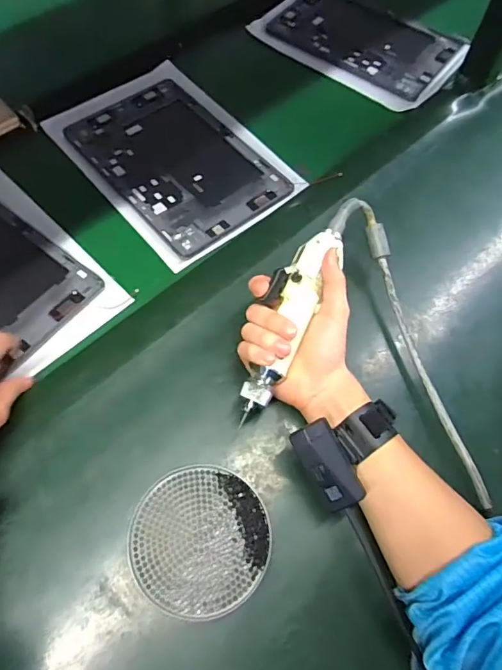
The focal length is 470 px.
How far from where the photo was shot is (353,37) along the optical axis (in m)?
0.69

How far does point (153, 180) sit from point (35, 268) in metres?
0.17

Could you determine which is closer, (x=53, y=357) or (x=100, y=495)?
(x=100, y=495)

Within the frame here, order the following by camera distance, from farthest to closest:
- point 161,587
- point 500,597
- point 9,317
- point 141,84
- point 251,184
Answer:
point 141,84, point 251,184, point 9,317, point 161,587, point 500,597

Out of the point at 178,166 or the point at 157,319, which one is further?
the point at 178,166

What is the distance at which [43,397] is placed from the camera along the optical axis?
418mm

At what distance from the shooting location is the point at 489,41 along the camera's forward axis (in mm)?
573

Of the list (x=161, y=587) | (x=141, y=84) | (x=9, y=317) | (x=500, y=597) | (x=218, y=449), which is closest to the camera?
(x=500, y=597)

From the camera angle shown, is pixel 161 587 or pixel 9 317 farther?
pixel 9 317

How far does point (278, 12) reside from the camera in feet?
2.32

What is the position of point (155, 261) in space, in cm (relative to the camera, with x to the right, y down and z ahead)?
(-10.4, -7.9, 50.9)

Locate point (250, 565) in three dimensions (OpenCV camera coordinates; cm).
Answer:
(0.0, 18.8, 38.3)

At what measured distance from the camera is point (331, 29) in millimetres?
693

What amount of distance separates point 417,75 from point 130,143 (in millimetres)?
405

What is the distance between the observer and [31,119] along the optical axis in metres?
0.59

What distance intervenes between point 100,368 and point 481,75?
1.944 feet

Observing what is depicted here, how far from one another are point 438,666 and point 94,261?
1.524ft

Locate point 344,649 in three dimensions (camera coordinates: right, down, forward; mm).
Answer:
(73, 246, 368)

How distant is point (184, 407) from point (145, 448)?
0.163ft

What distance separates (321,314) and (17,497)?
0.982 feet

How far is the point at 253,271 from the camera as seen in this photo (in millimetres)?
494

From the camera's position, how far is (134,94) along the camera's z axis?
61.6 centimetres

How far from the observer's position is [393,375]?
0.48m
